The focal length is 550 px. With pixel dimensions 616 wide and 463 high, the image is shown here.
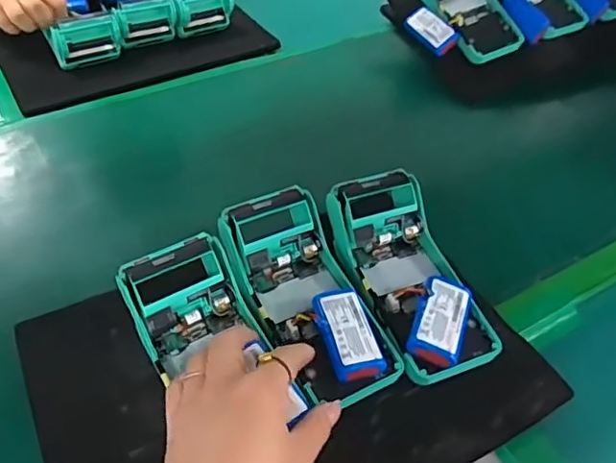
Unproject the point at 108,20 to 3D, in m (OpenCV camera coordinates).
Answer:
(-0.243, -0.257, 0.670)

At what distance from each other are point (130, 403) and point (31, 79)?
476 millimetres

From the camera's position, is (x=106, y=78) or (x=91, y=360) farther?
(x=106, y=78)

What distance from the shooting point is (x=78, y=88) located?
687mm

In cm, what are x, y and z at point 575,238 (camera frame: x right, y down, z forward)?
(33.8, 0.9, 69.5)

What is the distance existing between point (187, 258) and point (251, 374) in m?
0.120

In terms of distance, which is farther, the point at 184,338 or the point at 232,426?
the point at 184,338

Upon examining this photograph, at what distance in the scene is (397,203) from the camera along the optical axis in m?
0.490

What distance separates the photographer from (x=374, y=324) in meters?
0.408

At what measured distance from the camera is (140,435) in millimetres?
366

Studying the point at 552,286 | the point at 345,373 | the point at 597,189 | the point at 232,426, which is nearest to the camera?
the point at 232,426

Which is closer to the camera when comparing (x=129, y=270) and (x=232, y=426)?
(x=232, y=426)

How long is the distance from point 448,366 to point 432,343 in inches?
0.78

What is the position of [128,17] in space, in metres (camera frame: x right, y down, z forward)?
(-0.226, -0.269, 0.690)

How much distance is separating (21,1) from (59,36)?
56 millimetres

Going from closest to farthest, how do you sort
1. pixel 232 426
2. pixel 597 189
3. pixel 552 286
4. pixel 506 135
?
pixel 232 426
pixel 552 286
pixel 597 189
pixel 506 135

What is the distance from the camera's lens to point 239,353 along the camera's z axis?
0.339m

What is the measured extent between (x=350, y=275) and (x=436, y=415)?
0.408 ft

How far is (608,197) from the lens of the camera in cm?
66.8

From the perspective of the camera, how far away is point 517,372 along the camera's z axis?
40.7cm

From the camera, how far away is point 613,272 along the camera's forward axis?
0.506 metres

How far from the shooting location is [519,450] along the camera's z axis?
15.52 inches

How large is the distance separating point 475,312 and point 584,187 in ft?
1.178
